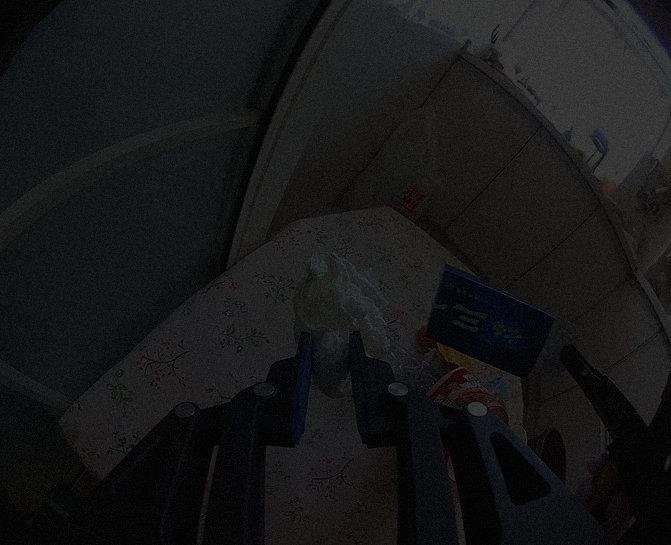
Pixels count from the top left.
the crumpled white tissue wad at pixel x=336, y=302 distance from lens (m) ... 0.133
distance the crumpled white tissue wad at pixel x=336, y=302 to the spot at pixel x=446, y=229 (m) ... 1.075
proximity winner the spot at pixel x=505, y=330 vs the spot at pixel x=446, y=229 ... spot at pixel x=505, y=330
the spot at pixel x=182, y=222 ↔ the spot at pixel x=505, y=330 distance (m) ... 0.289
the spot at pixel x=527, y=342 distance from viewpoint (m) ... 0.147
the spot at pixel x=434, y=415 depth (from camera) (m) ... 0.064
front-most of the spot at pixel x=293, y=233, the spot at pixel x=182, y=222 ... spot at pixel x=182, y=222
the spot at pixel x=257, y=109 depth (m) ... 0.168
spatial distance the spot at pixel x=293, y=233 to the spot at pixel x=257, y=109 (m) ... 0.223
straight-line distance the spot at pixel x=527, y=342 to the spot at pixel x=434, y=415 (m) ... 0.143
